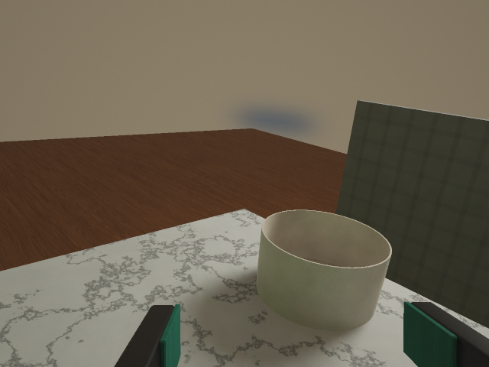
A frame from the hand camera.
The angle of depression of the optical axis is 18 deg.
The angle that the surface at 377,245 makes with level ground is 89 deg.
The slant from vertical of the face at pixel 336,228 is 1 deg.
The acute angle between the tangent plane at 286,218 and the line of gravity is 1 deg.
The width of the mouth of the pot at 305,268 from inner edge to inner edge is 102 mm.
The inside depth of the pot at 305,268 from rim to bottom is 50 mm.
